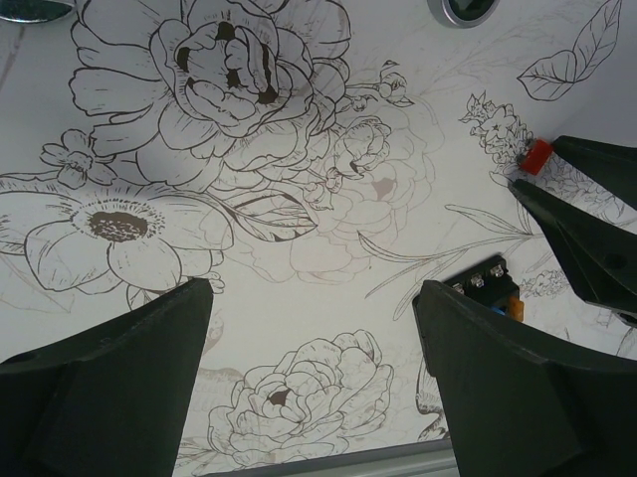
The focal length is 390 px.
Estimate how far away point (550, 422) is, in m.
0.07
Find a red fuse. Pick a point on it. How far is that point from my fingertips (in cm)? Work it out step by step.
Where the fingertips would meet: pixel (302, 286), depth ≈ 15.0 cm
Red fuse: pixel (531, 161), depth ≈ 22.9 cm
Ahead = object depth - fingertip depth = 22.9 - 15.0 = 7.9 cm
Right of the fingertips ≈ 13.2 cm
Down from the fingertips ≈ -6.4 cm
Distance = √(ahead² + right² + down²) = √(7.9² + 13.2² + (-6.4)²) = 16.7 cm
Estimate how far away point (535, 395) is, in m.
0.07
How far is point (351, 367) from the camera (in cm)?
26.9
